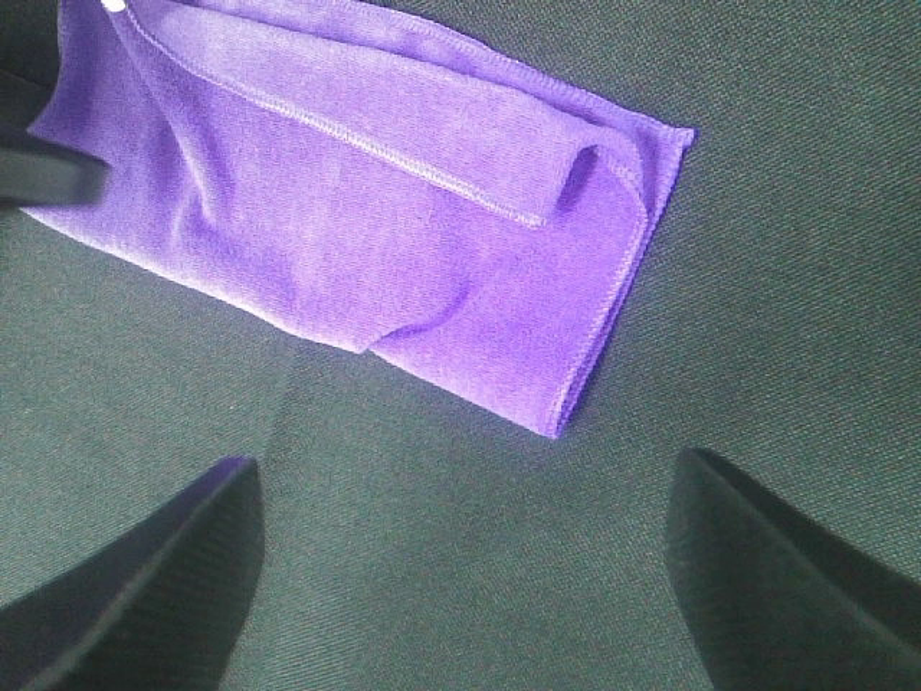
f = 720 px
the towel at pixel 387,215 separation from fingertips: 0.215 meters.
